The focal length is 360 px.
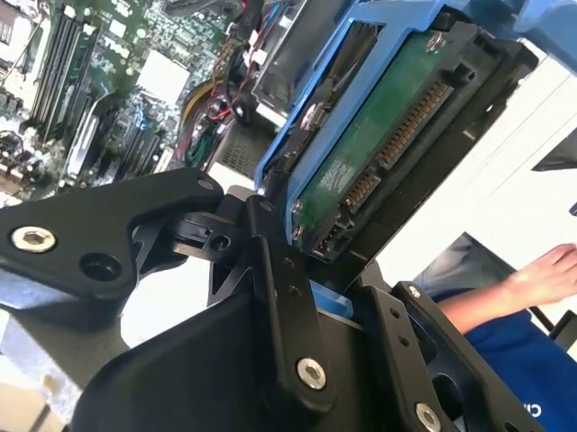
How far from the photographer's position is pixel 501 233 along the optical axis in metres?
0.697

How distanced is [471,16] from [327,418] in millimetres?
102

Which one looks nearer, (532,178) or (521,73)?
(521,73)

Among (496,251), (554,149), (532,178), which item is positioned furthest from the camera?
(496,251)

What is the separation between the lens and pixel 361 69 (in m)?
0.121

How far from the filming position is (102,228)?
0.075 m

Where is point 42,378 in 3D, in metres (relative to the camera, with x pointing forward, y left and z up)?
(0.061, 0.042, -0.028)

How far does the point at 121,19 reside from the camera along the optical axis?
37.4 centimetres

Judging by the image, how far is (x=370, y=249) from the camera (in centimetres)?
10.8

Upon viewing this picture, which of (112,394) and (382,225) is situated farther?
(382,225)

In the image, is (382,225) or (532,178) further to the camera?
(532,178)

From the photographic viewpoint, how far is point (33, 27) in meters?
0.377

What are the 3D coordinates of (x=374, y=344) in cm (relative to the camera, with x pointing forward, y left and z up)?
(9.0, -2.2, -3.3)

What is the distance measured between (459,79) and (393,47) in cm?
2.7

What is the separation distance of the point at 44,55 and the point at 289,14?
0.283m

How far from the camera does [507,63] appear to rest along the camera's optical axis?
8.3 centimetres

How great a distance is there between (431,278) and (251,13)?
0.791 meters

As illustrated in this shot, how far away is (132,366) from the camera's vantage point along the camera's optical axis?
0.059 metres

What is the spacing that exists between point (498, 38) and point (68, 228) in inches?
4.30

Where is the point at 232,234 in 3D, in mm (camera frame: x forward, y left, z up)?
(110, 17, -6)

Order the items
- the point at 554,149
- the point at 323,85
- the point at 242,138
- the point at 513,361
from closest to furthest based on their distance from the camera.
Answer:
the point at 323,85 → the point at 242,138 → the point at 554,149 → the point at 513,361

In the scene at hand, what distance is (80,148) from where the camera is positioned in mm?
372

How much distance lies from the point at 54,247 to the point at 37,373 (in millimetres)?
22
